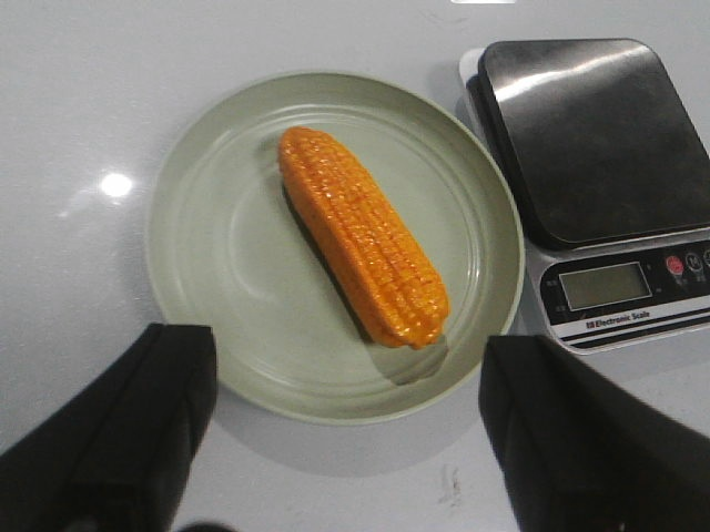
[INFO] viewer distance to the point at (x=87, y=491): 6.9 cm.
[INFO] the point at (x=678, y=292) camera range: 31.7 cm.
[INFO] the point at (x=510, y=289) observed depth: 29.0 cm.
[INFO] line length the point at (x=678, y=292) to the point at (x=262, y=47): 29.3 cm.
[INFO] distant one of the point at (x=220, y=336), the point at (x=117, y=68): The point at (x=117, y=68).
